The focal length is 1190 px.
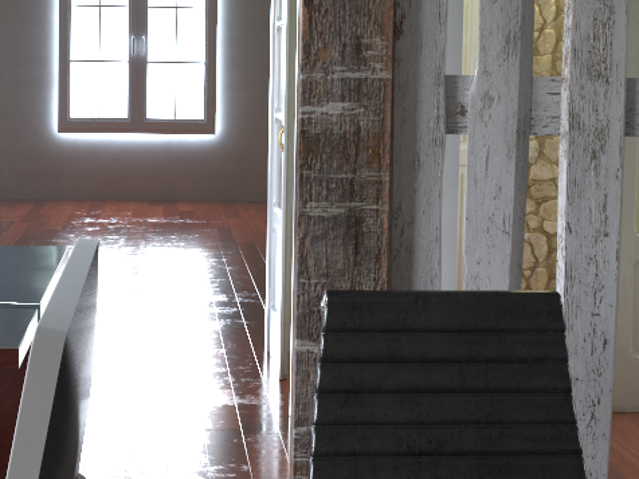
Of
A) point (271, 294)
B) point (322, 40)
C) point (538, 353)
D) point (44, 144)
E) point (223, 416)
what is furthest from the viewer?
point (44, 144)

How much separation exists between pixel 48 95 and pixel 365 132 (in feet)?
32.5

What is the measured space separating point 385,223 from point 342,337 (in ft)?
1.18

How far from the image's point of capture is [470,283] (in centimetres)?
242

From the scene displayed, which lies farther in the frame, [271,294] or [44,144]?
[44,144]

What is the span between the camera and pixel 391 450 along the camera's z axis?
6.72 feet

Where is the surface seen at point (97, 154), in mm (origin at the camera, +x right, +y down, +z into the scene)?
(-2244, -851, 11877)

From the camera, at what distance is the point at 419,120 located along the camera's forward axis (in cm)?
236

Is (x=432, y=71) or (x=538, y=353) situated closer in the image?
(x=538, y=353)

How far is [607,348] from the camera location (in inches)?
97.8

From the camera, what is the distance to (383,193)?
7.65ft

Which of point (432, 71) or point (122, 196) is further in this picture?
point (122, 196)

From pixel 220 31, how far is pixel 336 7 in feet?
32.1

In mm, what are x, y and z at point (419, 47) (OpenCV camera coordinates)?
(197, -379, 2338)

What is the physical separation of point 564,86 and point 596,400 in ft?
2.11

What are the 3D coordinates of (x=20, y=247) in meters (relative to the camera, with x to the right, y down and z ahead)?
(-1.19, 0.03, 4.71)

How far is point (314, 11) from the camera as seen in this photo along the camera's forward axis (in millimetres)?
2261

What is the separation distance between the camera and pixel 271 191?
5768 mm

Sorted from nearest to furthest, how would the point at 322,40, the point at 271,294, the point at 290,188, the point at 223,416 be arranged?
1. the point at 322,40
2. the point at 223,416
3. the point at 290,188
4. the point at 271,294

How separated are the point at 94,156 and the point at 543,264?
6.75 metres

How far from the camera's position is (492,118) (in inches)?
93.8

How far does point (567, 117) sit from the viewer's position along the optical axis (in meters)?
2.40

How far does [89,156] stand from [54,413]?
1125 cm
